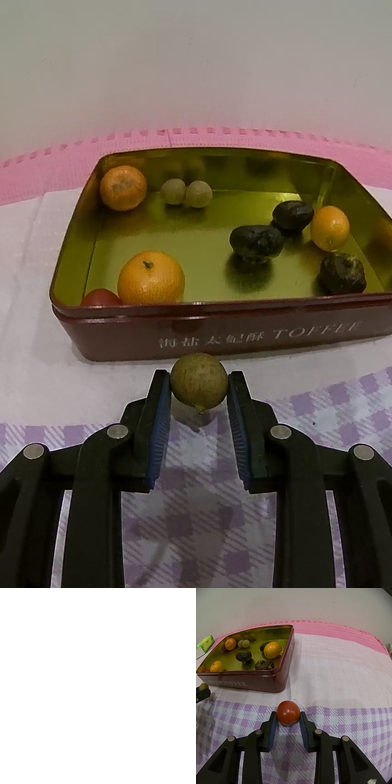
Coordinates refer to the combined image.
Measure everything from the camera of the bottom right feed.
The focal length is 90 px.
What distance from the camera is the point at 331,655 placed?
0.679ft

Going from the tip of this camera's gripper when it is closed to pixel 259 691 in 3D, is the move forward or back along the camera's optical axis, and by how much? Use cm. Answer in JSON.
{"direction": "forward", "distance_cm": 2.5}

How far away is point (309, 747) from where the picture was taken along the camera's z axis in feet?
0.21

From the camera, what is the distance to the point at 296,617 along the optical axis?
34.6 cm

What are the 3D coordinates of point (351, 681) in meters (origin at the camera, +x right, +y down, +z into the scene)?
(0.119, -0.011, 0.163)

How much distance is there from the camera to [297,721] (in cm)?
11.4

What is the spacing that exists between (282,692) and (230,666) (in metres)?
0.17

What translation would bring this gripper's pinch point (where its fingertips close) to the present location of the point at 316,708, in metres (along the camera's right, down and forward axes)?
(0.042, -0.009, 0.007)

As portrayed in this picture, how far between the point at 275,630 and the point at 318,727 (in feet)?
0.82

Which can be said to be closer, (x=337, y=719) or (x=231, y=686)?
(x=337, y=719)

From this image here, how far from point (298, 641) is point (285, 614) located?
232mm

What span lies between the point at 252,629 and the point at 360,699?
1.063 ft

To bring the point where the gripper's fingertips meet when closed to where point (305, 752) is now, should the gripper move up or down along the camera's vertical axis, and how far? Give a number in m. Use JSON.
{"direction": "down", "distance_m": 0.044}

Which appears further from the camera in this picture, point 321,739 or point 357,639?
point 357,639

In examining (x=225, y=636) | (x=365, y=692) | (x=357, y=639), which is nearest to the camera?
(x=365, y=692)

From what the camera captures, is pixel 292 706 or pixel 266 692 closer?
pixel 292 706

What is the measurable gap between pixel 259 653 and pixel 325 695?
0.18 metres

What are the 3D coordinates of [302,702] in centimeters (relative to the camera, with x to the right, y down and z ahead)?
(1.3, 2.5, 14.1)

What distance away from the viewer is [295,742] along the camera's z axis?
10.6 centimetres

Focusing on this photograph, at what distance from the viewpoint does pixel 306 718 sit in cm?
10.1

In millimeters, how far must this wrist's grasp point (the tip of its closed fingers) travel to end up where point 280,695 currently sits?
37

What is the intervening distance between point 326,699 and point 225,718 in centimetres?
17.6

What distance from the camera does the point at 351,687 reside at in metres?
0.15

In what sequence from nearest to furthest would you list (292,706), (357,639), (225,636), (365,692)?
(292,706)
(365,692)
(357,639)
(225,636)

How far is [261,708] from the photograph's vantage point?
13.7 centimetres

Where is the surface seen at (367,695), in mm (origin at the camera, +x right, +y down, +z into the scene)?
(149, 17, 143)

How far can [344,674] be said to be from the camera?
173mm
